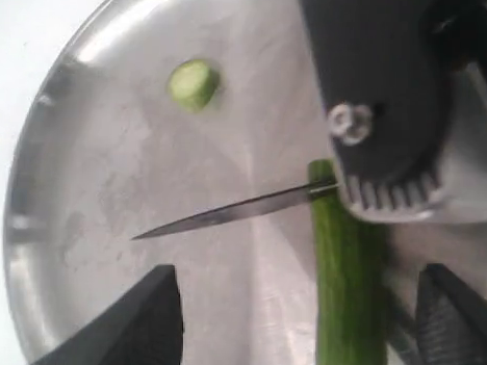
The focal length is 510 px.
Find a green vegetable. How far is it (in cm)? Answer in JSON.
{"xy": [350, 244], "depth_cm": 18.2}
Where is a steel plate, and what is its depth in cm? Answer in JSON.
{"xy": [113, 162], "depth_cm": 26.8}
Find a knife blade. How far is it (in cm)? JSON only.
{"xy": [271, 203], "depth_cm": 22.3}
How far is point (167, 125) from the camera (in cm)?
25.9
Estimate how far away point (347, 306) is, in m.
0.179
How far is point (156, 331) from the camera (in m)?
0.099
